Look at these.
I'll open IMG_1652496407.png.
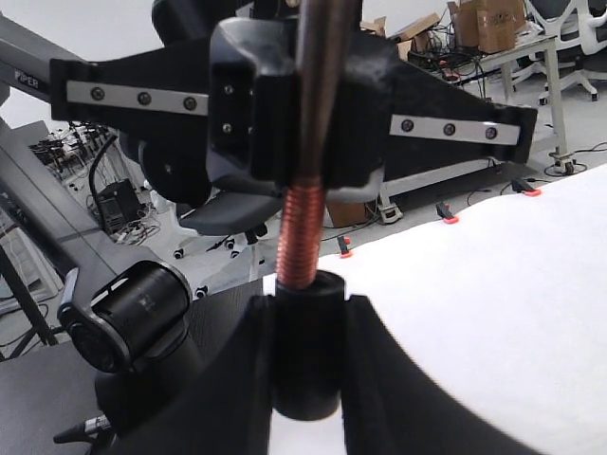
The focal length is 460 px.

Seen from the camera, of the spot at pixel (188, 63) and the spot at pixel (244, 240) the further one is the spot at pixel (244, 240).
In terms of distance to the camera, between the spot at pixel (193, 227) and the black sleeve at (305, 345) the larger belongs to the spot at pixel (193, 227).
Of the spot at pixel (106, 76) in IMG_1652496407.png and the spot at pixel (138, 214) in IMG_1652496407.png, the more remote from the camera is the spot at pixel (138, 214) in IMG_1652496407.png.
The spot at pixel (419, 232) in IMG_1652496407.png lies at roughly 2 ft from the camera.
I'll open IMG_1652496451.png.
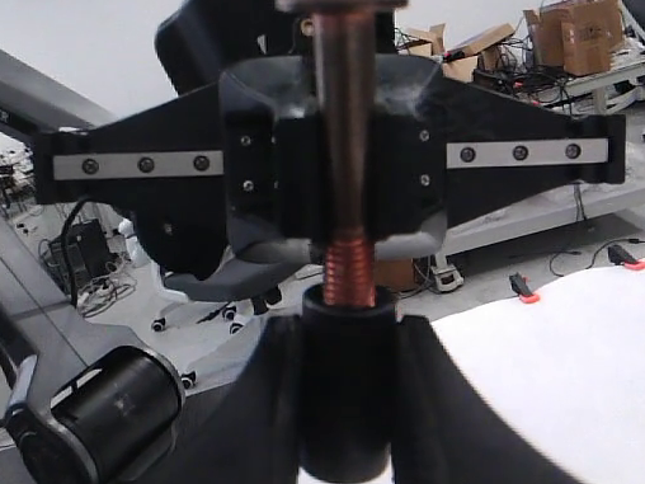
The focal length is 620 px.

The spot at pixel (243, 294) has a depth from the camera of 7 ft.
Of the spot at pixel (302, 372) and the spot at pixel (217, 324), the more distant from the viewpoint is the spot at pixel (217, 324).
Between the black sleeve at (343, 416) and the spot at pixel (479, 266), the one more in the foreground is the black sleeve at (343, 416).
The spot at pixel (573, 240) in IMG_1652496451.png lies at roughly 9 ft from the camera.
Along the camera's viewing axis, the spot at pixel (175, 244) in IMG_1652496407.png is 11 ft out.
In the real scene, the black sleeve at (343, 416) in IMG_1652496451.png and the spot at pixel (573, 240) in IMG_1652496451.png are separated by 9 ft, point to point.
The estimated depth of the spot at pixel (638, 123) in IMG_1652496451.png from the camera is 13 ft.
